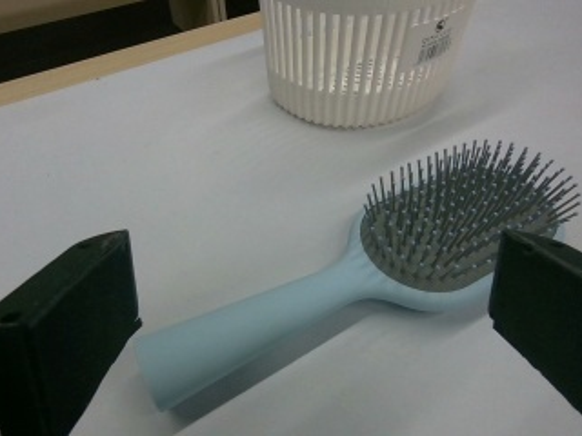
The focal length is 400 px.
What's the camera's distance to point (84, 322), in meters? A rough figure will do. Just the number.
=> 0.07
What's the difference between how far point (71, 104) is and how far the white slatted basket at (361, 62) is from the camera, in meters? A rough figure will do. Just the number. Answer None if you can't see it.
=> 0.08
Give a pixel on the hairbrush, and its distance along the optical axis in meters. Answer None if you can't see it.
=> (370, 280), 0.19m
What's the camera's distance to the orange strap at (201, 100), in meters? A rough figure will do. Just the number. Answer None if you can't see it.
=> None
